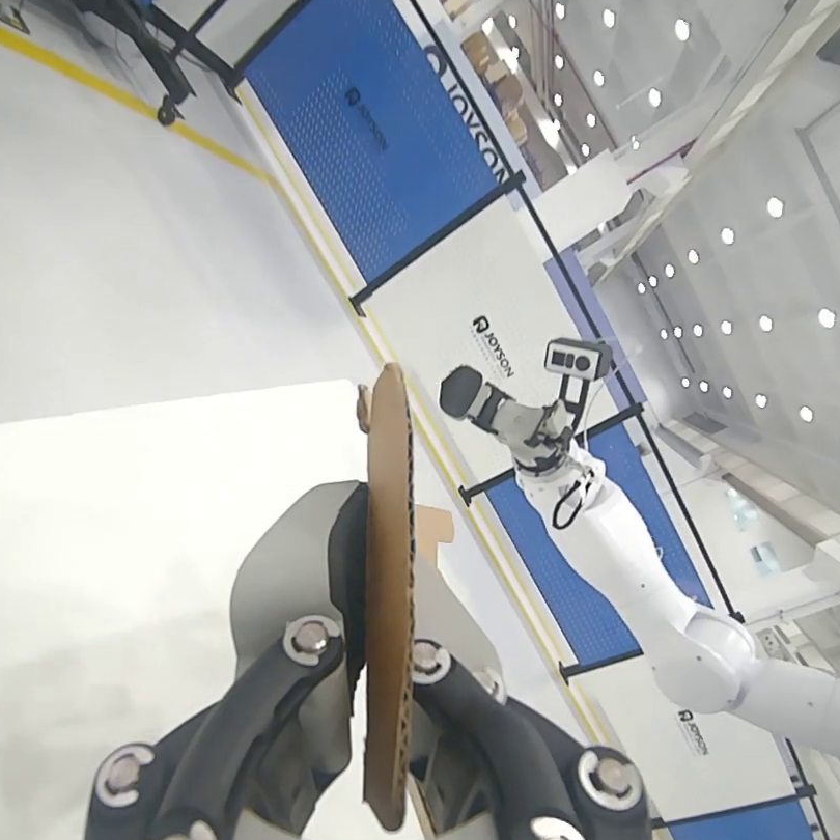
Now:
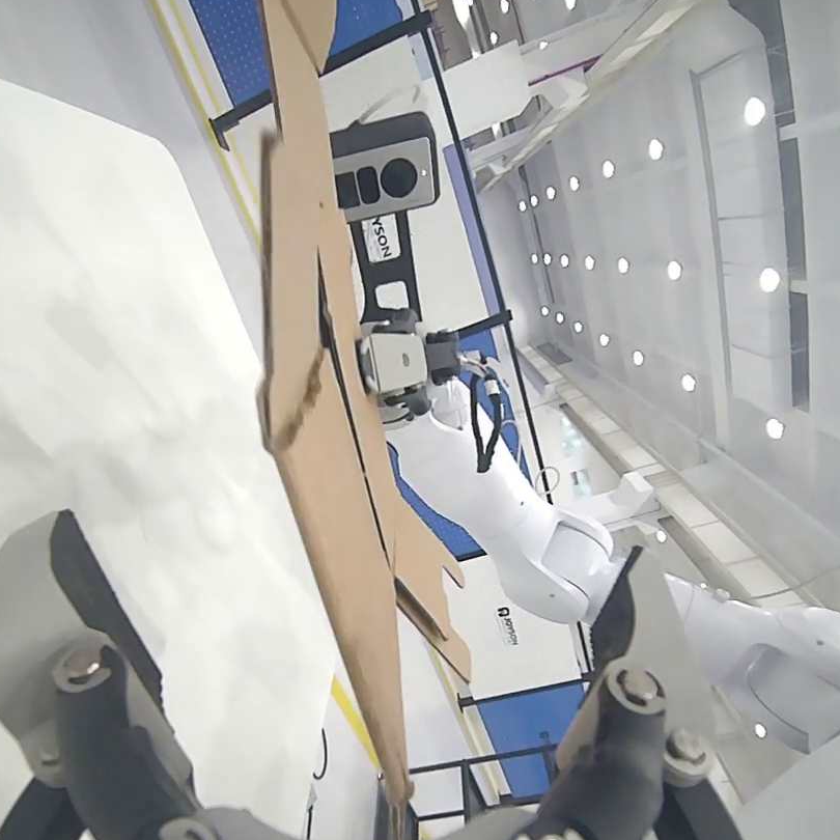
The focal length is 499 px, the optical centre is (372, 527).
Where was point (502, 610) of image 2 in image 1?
[683, 713]
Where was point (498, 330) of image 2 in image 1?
[631, 421]
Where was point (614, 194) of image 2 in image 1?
[740, 257]
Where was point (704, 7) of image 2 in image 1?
[794, 69]
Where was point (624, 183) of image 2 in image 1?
[749, 245]
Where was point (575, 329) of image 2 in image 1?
[724, 395]
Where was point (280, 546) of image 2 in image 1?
hidden
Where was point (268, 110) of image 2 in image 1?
[396, 274]
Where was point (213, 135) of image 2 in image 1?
[352, 308]
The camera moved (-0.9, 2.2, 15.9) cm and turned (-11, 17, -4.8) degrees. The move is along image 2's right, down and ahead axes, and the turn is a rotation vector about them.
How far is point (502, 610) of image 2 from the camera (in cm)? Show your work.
Same point in image 1: (683, 713)
Lens distortion: too large to triangulate
Depth by eye ≈ 366.1 cm
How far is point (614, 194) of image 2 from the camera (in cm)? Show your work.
Same point in image 1: (740, 257)
Lens distortion: too large to triangulate
Depth by eye ≈ 510.0 cm
